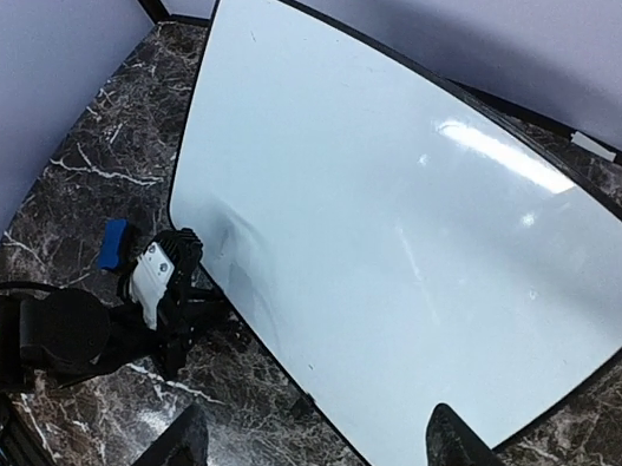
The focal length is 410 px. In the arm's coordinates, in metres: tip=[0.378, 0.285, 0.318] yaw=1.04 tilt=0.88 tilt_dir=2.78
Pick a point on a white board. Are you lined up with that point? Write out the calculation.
White board: at (412, 260)
Going straight down, the gripper lands at: (378, 400)
Offset right in the picture: about 0.032 m
Offset up in the picture: about 0.093 m
Picture right, in the arm's axes = (cos(yaw), sin(yaw)) = (cos(1.04), sin(1.04)) = (0.506, 0.862)
Picture up, in the arm's axes = (-sin(yaw), cos(yaw)) = (-0.862, 0.506)
Move = offset right * picture right + offset up * picture up = 0.032 * (0.506, 0.862) + 0.093 * (-0.862, 0.506) = (-0.064, 0.075) m
Goal = tip + move = (0.378, 0.285) + (-0.064, 0.075) = (0.314, 0.360) m
Distance to move = sqrt((-0.064)^2 + 0.075^2) = 0.099 m
Lined up (within 0.02 m)? 0.099 >= 0.02, so no
